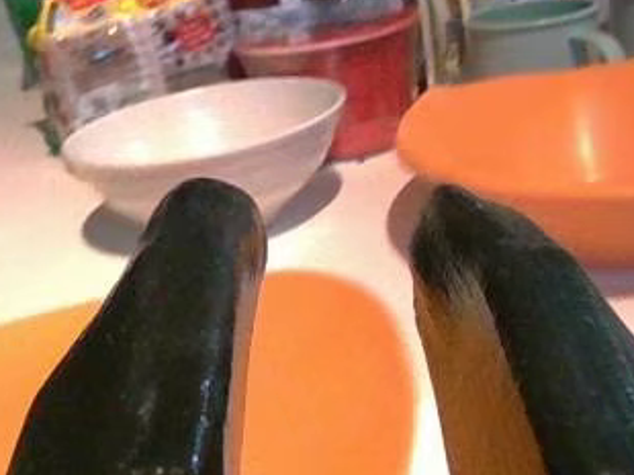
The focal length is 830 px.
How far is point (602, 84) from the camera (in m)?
0.439
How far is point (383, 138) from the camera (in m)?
0.536
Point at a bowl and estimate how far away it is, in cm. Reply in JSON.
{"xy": [213, 130], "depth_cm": 51.8}
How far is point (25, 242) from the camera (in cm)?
50.4
